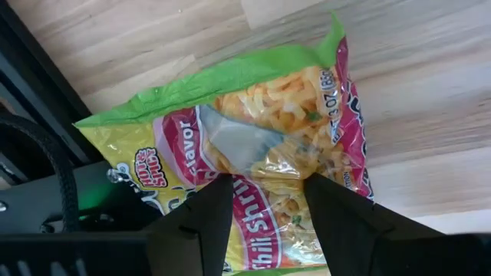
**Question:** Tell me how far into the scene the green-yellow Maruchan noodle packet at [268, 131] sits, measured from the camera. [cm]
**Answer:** Approximately 9.3 centimeters.

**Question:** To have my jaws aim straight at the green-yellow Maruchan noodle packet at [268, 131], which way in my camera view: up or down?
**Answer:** Up.

